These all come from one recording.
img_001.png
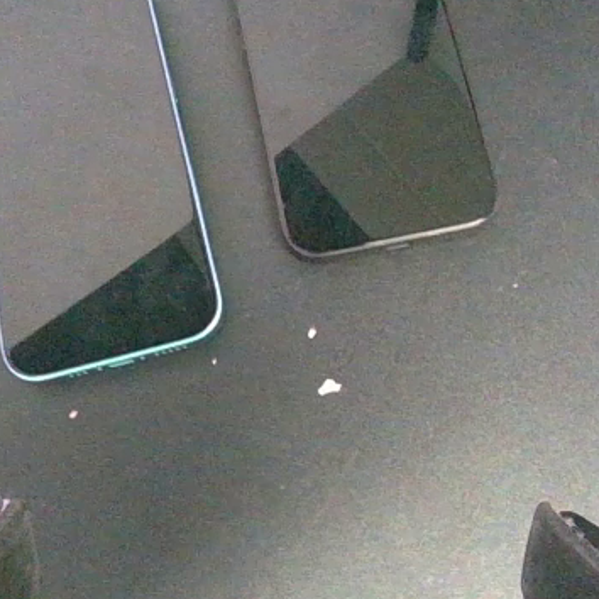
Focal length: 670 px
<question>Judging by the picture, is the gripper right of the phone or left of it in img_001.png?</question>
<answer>right</answer>
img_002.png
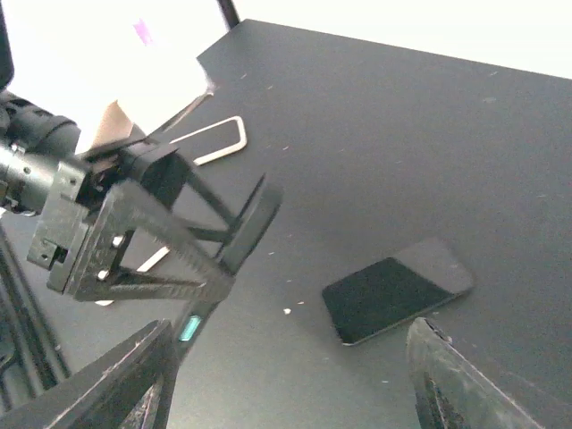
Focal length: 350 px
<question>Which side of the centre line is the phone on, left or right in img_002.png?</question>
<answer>right</answer>
